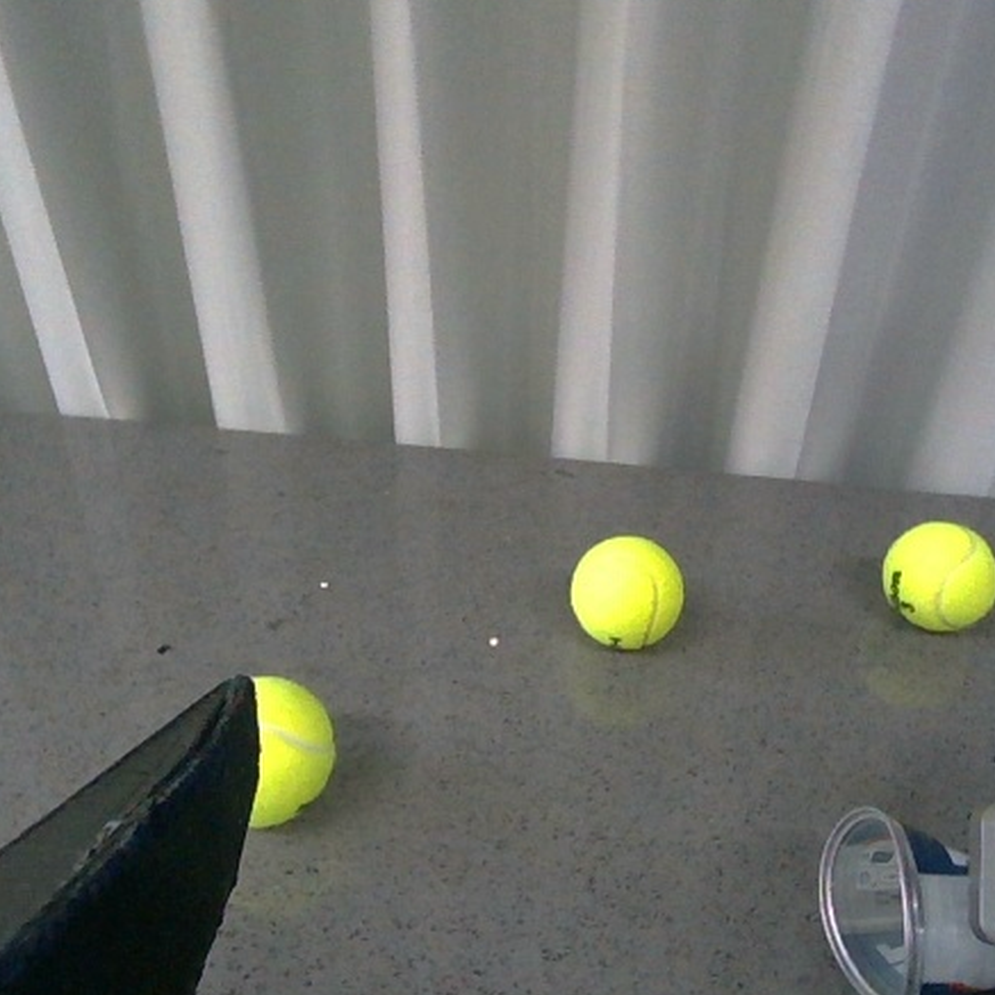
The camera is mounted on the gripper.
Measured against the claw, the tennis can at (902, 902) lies right.
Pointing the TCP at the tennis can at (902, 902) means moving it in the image down.
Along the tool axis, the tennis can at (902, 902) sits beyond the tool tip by 14 centimeters.
